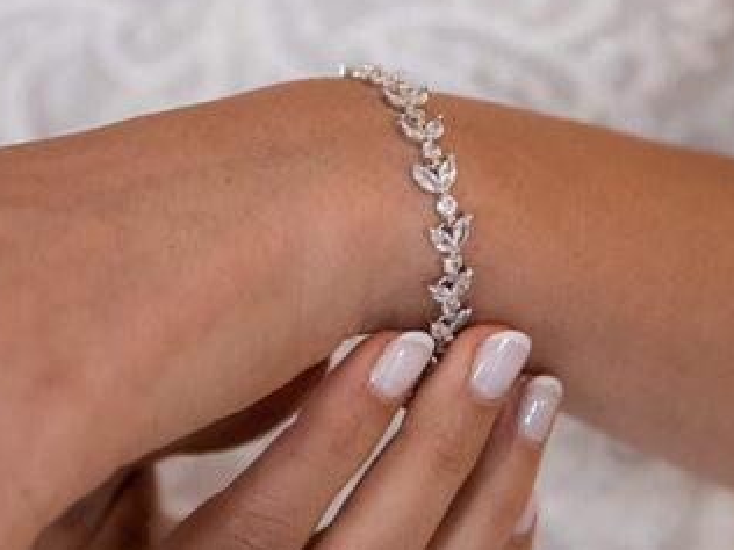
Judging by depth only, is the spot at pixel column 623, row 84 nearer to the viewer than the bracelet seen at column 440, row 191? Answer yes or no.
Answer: no
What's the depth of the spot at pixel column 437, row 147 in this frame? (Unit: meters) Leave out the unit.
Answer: 0.412
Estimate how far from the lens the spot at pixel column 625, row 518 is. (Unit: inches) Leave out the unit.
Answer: 21.0
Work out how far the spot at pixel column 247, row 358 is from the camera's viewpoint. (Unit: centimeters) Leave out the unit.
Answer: 38.5
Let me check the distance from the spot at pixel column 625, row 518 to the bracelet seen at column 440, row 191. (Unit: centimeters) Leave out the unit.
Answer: 16.1
